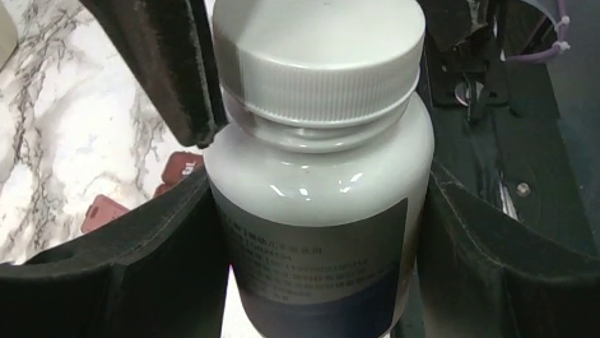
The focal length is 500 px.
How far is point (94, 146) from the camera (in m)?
0.416
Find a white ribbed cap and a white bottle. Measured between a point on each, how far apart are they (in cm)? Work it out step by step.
White ribbed cap: at (320, 42), depth ~ 8.2 cm
White bottle: at (320, 163), depth ~ 9.0 cm
Offset across the image ~ 2.1 cm
Depth offset = 9.0 - 8.2 = 0.8 cm
Distance = sqrt(offset across the image**2 + depth offset**2) = sqrt(2.1**2 + 0.8**2) = 2.2 cm
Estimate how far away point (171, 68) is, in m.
0.072
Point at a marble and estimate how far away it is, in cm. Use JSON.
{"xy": [65, 129], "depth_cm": 42.6}
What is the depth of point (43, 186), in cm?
39.3
